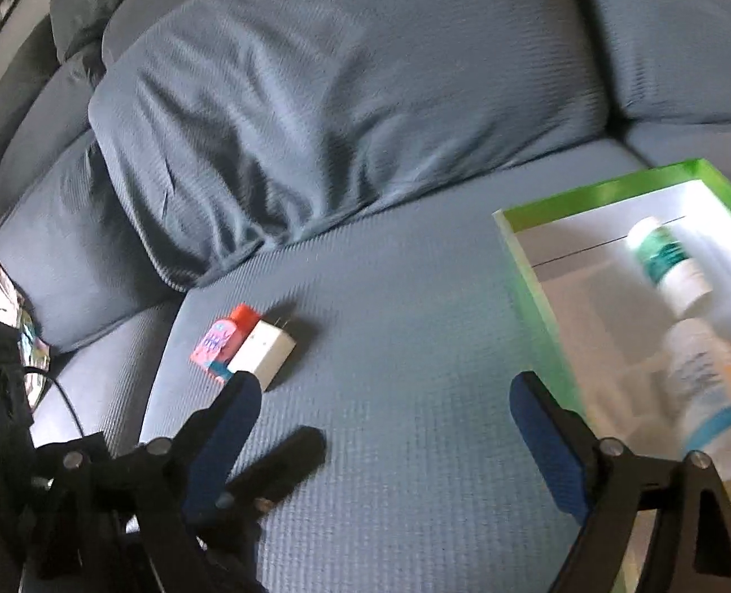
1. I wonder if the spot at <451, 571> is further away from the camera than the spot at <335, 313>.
nope
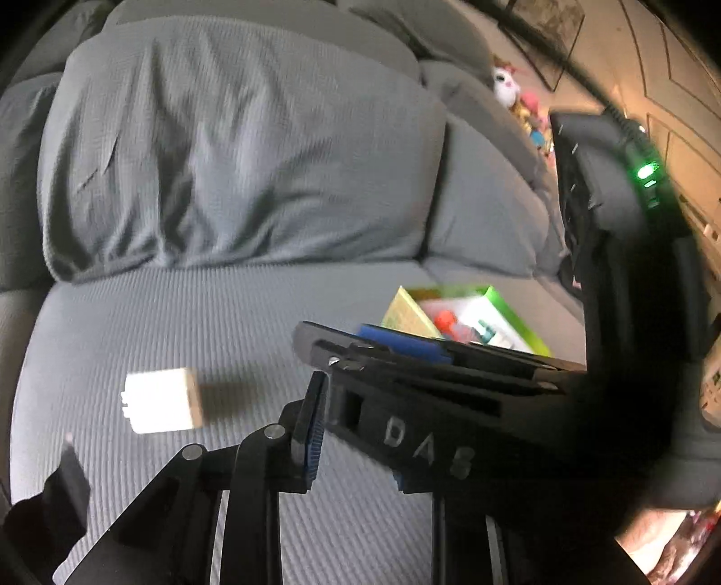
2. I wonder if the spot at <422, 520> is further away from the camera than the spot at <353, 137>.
nope
